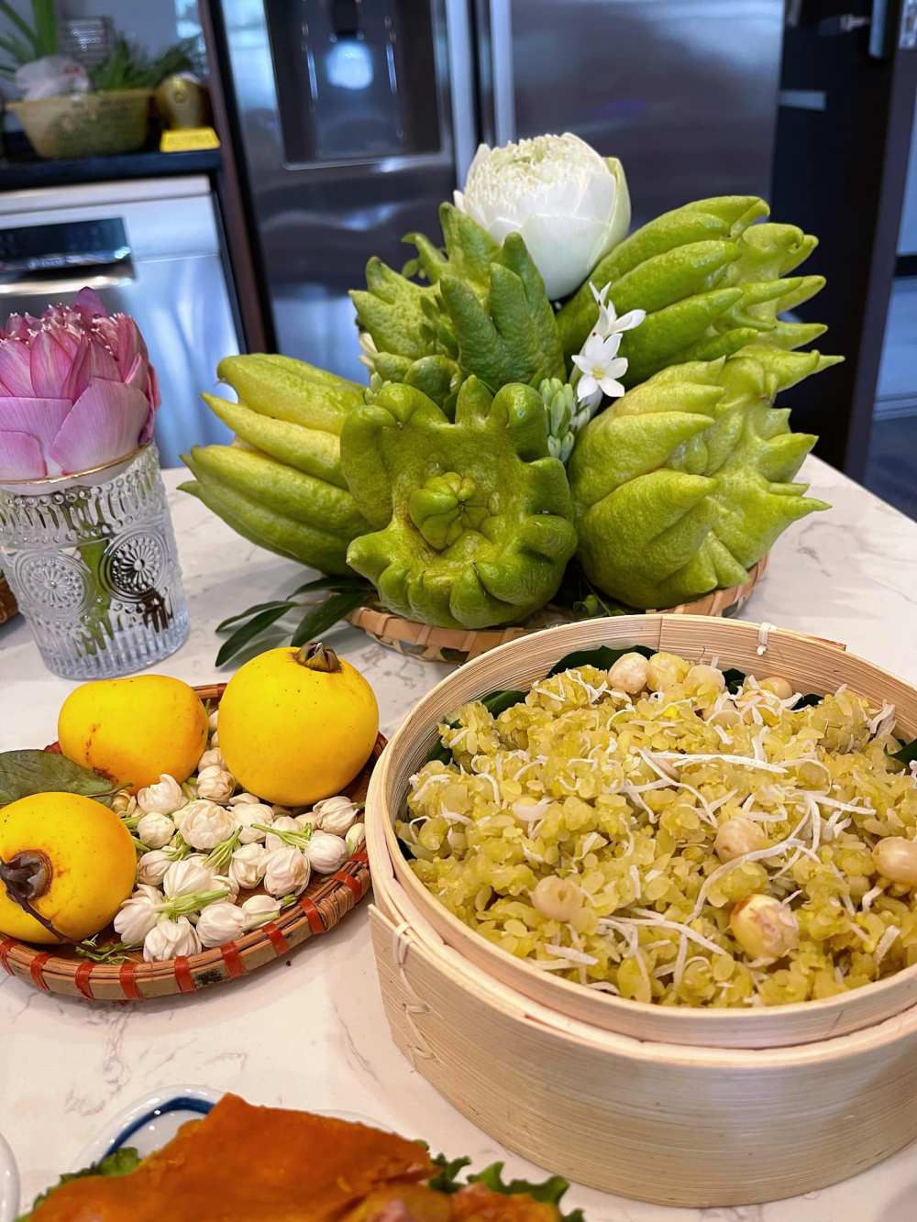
Q1. the surface at (109,612) or the small white flower cluster @ (222,858) nearer to camera
A1. small white flower cluster @ (222,858)

Q2. The green buddha's hand fruit @ (690,477) is how far from the small white flower cluster @ (222,858)? Report lengths in centimetres.
A2. 30.8

Q3. Tell me the distance from the camera to the green buddha's hand fruit @ (690,477). Report lengths in centimetres.
A3. 71.8

Q4. Let me know the depth of the white lotus flower @ (550,203). Report lengths in centimetres.
A4. 80.3

